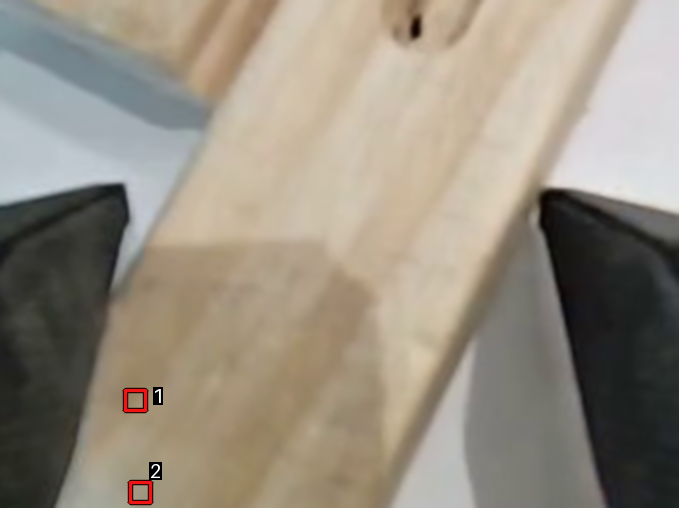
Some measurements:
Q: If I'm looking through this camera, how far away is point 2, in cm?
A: 8.8 centimetres
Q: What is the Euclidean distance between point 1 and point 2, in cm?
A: 1.0 centimetres
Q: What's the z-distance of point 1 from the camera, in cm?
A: 9.0 centimetres
